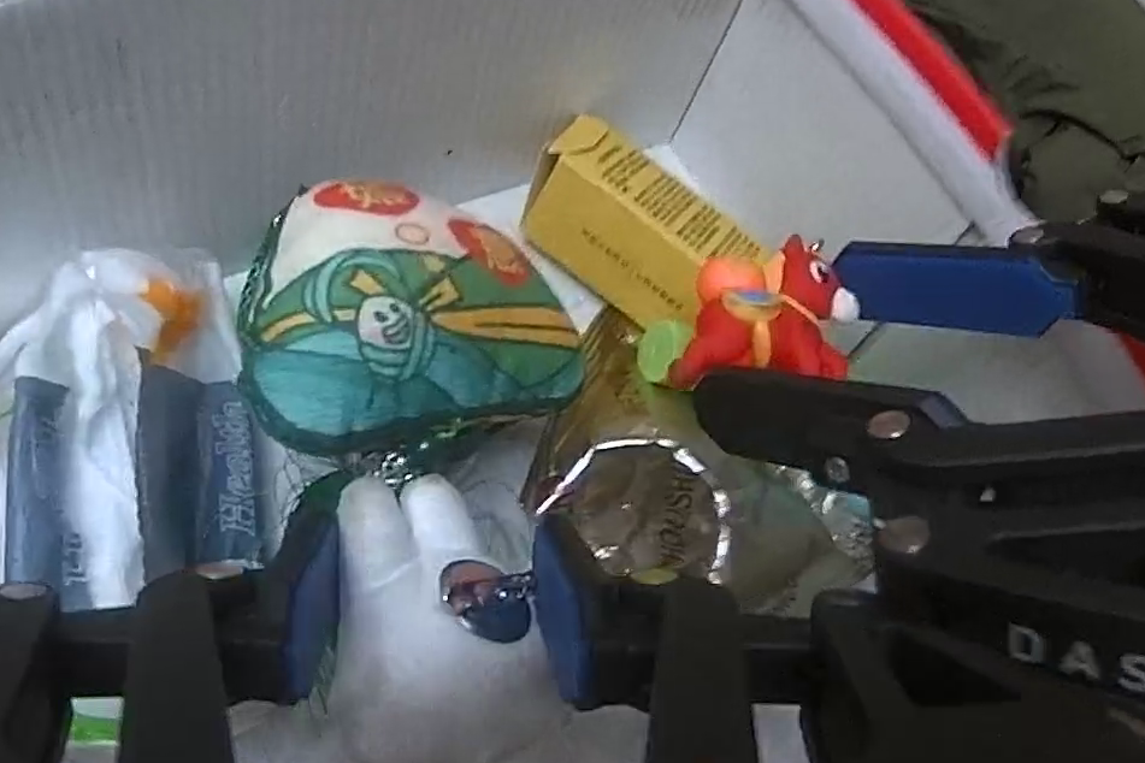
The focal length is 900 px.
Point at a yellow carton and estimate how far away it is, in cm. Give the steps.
Location: (606, 214)
Edges: (589, 286), (673, 177)
Span in the image = √((673 − 589)² + (286 − 177)²) = 138 px
Actual span ≈ 4.1 cm
Distance = focal length × actual span / span in the image = 900 × 4.1 / 138 = 26.7 cm
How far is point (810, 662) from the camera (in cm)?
8.9
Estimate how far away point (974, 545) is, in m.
0.10
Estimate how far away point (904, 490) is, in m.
0.12
